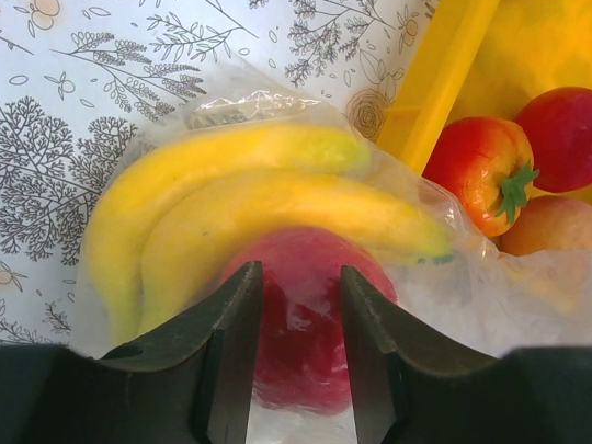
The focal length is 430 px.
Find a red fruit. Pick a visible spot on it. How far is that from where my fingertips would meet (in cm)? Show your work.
Where the fingertips would meet: pixel (299, 274), depth ≈ 14.9 cm
Red fruit: pixel (302, 372), depth ≈ 14.6 cm
Ahead = object depth - fingertip depth = 14.6 - 14.9 = -0.3 cm
Right of the fingertips ≈ 0.1 cm
Down from the fingertips ≈ 3.3 cm
Distance = √(ahead² + right² + down²) = √((-0.3)² + 0.1² + 3.3²) = 3.3 cm
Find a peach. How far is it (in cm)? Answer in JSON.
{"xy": [555, 223], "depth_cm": 32.3}
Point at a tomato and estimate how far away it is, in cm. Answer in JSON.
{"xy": [481, 160], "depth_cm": 25.8}
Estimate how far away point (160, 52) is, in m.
0.222
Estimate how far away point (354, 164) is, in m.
0.211
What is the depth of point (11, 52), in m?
0.193
